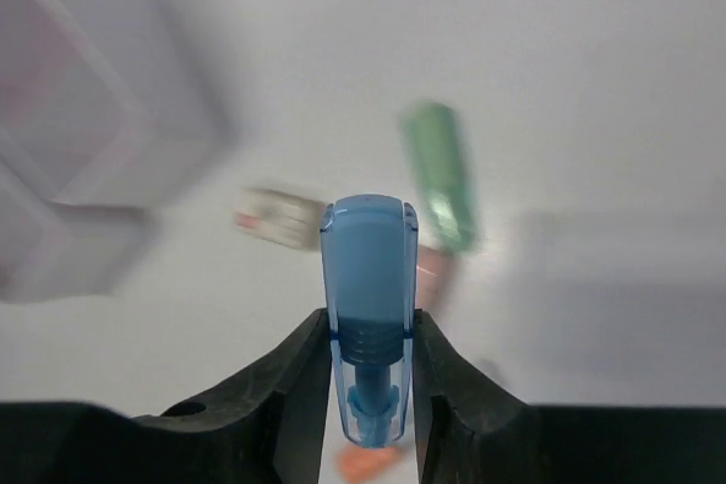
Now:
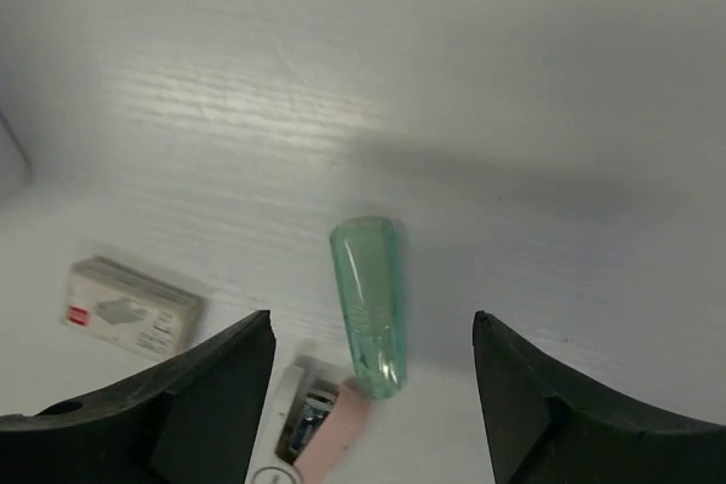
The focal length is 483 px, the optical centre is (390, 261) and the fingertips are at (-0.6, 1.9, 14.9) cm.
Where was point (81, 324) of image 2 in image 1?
[250, 227]
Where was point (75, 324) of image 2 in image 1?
[246, 229]
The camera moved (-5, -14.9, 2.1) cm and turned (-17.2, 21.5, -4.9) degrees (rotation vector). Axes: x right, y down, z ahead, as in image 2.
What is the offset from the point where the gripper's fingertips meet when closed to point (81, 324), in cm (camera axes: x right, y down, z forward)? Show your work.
Same point in image 1: (250, 227)
Lens distortion: small
Without the rotation = (250, 227) rotated by (17.2, -21.5, 4.9) degrees = (4, 20)
Disparity in y = 20 − 324 = -304 px
Pixels from centre = 20 − 261 = -241 px
Depth = (focal length × move down − pixels from centre × move ahead) / disparity = (483 × (-14.9) − (-241) × 2.1) / (-304) = (-7196.7 − (-506.1)) / (-304) = -6690.6 / (-304) = 22.0 cm
Right of the camera ≈ -14.3 cm
Down from the camera ≈ 2.9 cm
From the fingertips = (right, down, depth) − fingertips = (-14.3, 2.9, 22.0) − (-0.6, 1.9, 14.9) = (-13.7, 1.0, 7.1) cm
Between the fingers? no
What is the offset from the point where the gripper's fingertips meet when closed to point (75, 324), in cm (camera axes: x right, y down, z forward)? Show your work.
Same point in image 1: (246, 229)
Lens distortion: small
Without the rotation = (246, 229) rotated by (17.2, -21.5, 4.9) degrees = (-2, 22)
Disparity in y = 22 − 324 = -302 px
Pixels from centre = 22 − 261 = -239 px
Depth = (focal length × move down − pixels from centre × move ahead) / disparity = (483 × (-14.9) − (-239) × 2.1) / (-302) = (-7196.7 − (-501.9)) / (-302) = -6694.8 / (-302) = 22.2 cm
Right of the camera ≈ -14.7 cm
Down from the camera ≈ 2.9 cm
From the fingertips = (right, down, depth) − fingertips = (-14.7, 2.9, 22.2) − (-0.6, 1.9, 14.9) = (-14.1, 1.0, 7.3) cm
Between the fingers? no
